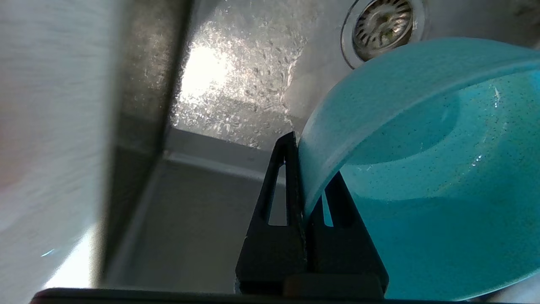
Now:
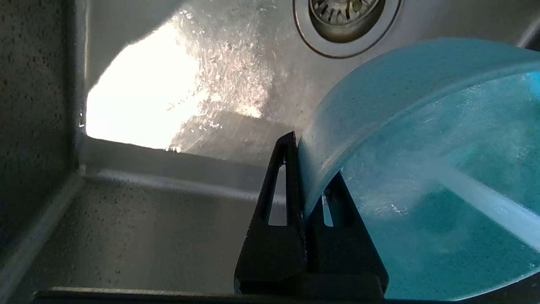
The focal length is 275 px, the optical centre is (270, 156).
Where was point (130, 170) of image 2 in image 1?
[200, 156]
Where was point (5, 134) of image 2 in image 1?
[141, 124]
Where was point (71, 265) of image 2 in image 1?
[167, 224]
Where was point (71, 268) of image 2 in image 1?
[167, 226]
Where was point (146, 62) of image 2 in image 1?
[227, 74]
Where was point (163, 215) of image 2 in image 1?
[225, 193]
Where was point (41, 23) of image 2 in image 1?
[167, 46]
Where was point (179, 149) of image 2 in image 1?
[239, 141]
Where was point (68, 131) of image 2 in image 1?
[161, 123]
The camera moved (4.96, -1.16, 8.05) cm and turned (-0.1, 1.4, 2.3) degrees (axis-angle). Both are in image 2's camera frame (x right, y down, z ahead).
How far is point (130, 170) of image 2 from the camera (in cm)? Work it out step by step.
Match in image 1: (200, 156)
Lens distortion: small
With the camera's turn undone = (200, 156) rotated by (0.1, -1.4, -2.3) degrees = (193, 158)
Shift in x = 193 − 130 = 63 px
Pixels from centre = 193 − 270 = -77 px
Depth = (focal length × move right − pixels from centre × move ahead) / shift = (275 × 4.96 − (-77) × 8.05) / 63 = (1364 − (-619.85)) / 63 = 1983.85 / 63 = 31.5 cm
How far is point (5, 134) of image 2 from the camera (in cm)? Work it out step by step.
Match in image 1: (141, 124)
Lens distortion: small
With the camera's turn undone = (141, 124) rotated by (0.1, -1.4, -2.3) degrees = (131, 129)
Shift in x = 131 − 5 = 126 px
Pixels from centre = 131 − 270 = -139 px
Depth = (focal length × move right − pixels from centre × move ahead) / shift = (275 × 4.96 − (-139) × 8.05) / 126 = (1364 − (-1118.95)) / 126 = 2482.95 / 126 = 19.7 cm
